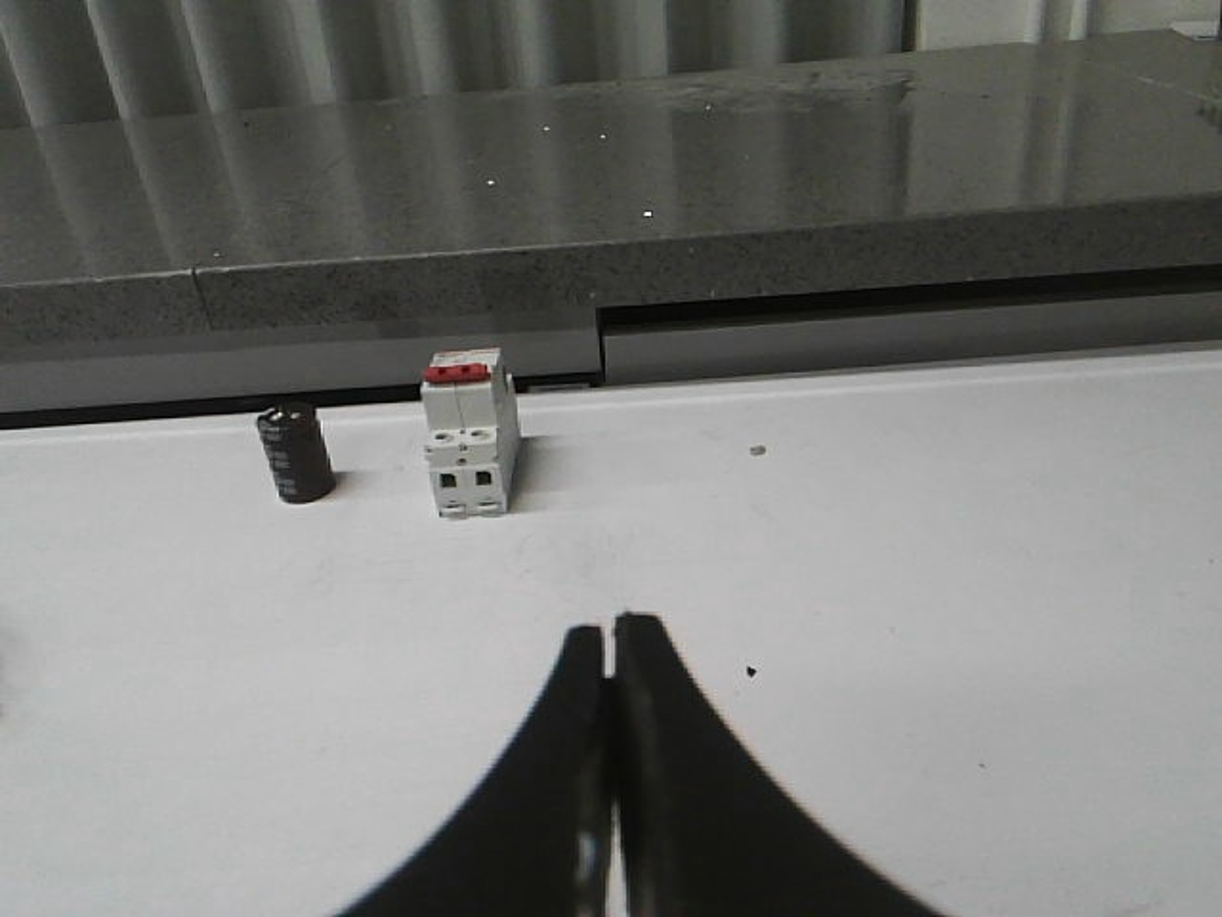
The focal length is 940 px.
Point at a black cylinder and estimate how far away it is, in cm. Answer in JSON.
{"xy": [291, 430], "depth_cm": 47.8}
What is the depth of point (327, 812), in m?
0.320
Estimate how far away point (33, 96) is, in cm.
103.9
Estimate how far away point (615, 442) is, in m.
0.527
